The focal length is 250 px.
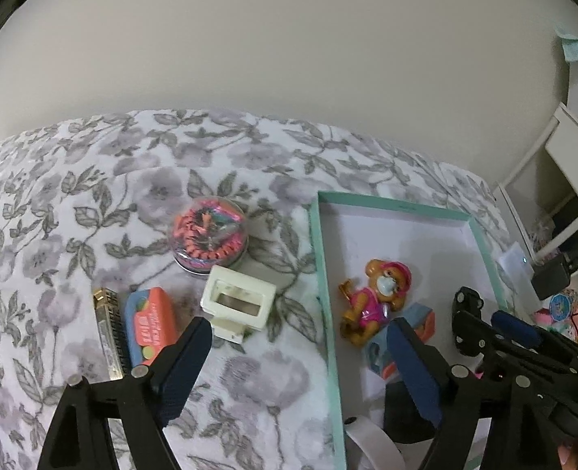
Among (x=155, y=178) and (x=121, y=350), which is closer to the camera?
(x=121, y=350)

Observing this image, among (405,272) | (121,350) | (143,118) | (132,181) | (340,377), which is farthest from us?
(143,118)

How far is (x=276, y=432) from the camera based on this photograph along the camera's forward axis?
14.4 cm

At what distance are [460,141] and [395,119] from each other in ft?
0.491

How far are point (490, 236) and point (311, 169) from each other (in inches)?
12.38

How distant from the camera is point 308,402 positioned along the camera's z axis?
16.1 cm

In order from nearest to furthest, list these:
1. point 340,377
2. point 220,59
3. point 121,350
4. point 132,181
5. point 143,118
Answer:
point 121,350 < point 340,377 < point 132,181 < point 220,59 < point 143,118

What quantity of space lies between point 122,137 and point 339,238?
1.127 ft

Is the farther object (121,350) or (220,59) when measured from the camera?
(220,59)

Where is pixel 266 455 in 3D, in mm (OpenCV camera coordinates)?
(-19, 162, 132)

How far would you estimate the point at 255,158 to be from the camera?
30.1 cm

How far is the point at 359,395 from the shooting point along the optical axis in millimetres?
167

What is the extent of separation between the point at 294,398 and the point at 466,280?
0.802 feet

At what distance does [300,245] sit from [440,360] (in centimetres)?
18.0

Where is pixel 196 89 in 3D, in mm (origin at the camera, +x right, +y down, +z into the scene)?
(-150, -237, 335)

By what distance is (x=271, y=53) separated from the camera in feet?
0.975

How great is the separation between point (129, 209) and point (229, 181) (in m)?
0.115

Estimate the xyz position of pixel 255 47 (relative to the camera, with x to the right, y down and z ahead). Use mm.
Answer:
(-52, -276, 289)

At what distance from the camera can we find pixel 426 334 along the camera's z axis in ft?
0.596

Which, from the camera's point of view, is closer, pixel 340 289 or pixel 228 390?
pixel 228 390

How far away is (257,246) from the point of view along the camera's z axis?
0.761ft

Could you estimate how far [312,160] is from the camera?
12.45 inches

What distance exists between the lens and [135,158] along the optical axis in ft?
0.901
